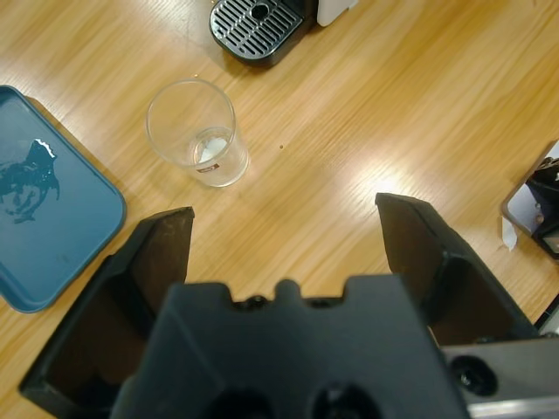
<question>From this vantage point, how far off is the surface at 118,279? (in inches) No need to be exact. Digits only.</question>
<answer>3</answer>
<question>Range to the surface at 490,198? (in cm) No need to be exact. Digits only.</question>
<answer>27</answer>
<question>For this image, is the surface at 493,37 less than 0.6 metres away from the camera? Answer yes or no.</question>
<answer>Yes</answer>
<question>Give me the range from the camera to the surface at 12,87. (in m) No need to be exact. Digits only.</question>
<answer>0.28</answer>
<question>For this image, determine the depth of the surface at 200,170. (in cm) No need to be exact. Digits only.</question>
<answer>21</answer>
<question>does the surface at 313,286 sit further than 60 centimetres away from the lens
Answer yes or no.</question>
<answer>No</answer>
